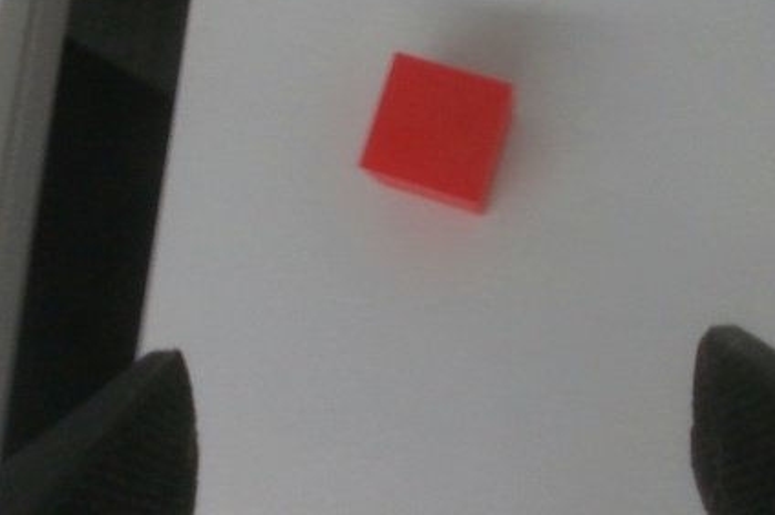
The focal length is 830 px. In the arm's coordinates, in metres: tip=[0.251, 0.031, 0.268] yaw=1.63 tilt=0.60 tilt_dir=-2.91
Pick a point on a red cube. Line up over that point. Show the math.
Red cube: pixel (446, 106)
Where the gripper would land: (512, 367)
Error right in the image ≈ -0.017 m
Error up in the image ≈ 0.101 m
Image right, in the arm's axes = (cos(yaw), sin(yaw)) = (cos(1.63), sin(1.63)) = (-0.059, 0.998)
Image up, in the arm's axes = (-sin(yaw), cos(yaw)) = (-0.998, -0.059)
Move = error right * image right + error up * image up = -0.017 * (-0.059, 0.998) + 0.101 * (-0.998, -0.059) = (-0.100, -0.023) m
Goal = tip + move = (0.251, 0.031) + (-0.100, -0.023) = (0.151, 0.008) m
Length of the move = sqrt((-0.100)^2 + (-0.023)^2) = 0.103 m
Lined up before moving (within 0.02 m)? 0.103 >= 0.02, so no
